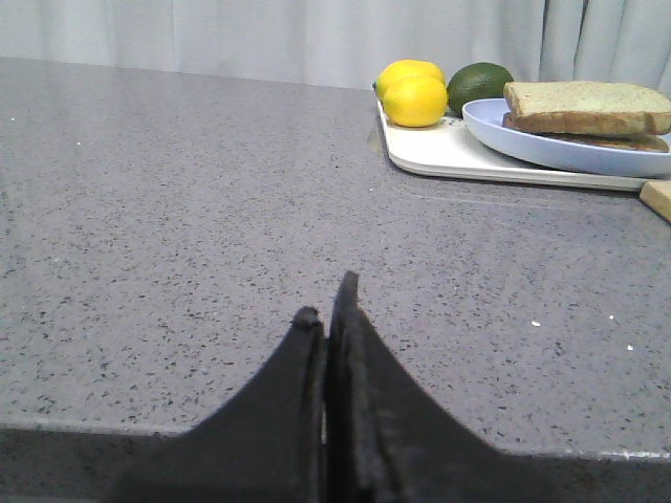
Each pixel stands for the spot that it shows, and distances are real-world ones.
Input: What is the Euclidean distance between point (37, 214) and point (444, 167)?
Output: Around 300 millimetres
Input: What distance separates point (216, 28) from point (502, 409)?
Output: Around 663 millimetres
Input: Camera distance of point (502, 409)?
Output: Around 206 millimetres
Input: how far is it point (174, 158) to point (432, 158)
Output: Around 230 millimetres
